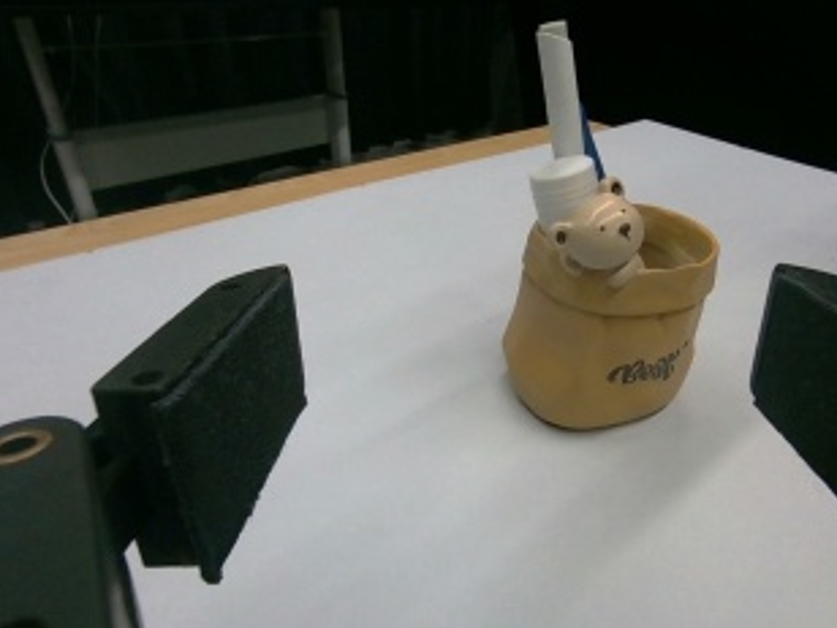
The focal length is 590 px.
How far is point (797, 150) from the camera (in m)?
0.976
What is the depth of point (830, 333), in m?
0.088
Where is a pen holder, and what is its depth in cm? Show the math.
Location: (596, 338)
Edges: (516, 294), (693, 337)
Size in pixels = √((693 - 516)² + (337 - 294)²) = 182 px
Actual size ≈ 7.6 cm
Depth = focal length · actual size / size in pixels = 590 · 7.6 / 182 = 24.6 cm
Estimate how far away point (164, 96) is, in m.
1.848
